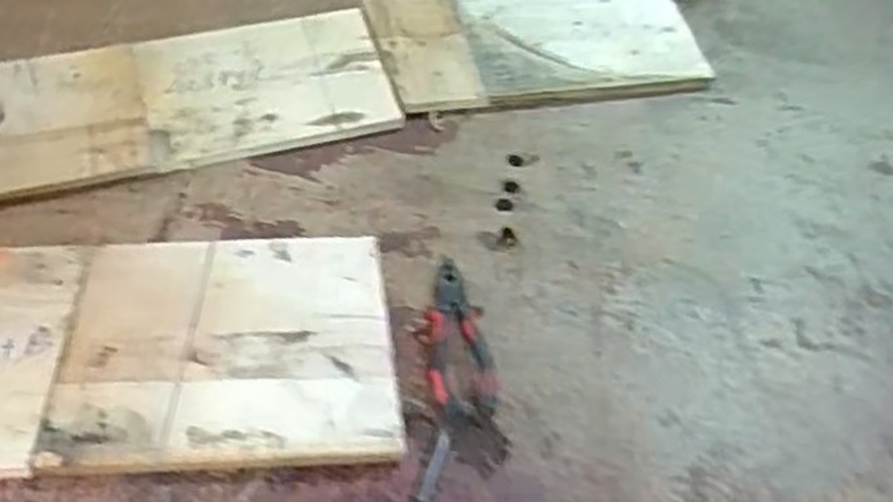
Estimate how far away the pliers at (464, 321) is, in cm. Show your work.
Opposite edges: (451, 259), (482, 422)
Actual span across the view: about 14.8 cm
Span in pixels = sqrt((482 - 451)^2 + (422 - 259)^2) = 166 px
Focal length: about 880 px
Depth = focal length * actual span / span in pixels = 880 * 14.8 / 166 = 78.5 cm
